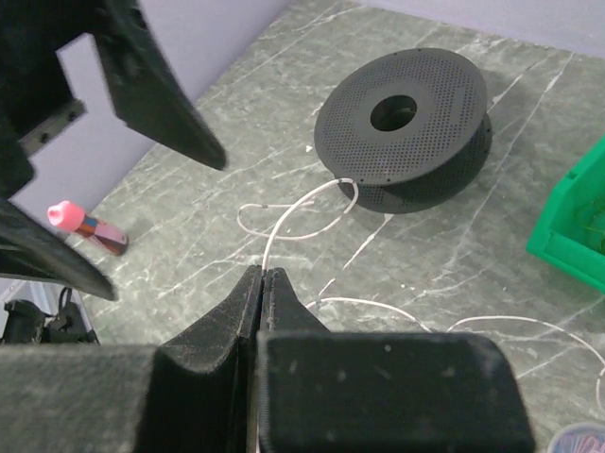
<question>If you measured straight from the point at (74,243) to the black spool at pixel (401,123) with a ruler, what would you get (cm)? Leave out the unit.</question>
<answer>63.7</answer>
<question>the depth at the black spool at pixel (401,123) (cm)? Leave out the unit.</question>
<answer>50.7</answer>
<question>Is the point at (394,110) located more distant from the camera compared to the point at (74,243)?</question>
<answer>No.</answer>
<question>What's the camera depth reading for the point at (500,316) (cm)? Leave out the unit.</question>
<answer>39.5</answer>
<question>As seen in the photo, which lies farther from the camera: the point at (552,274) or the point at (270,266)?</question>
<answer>point at (270,266)</answer>
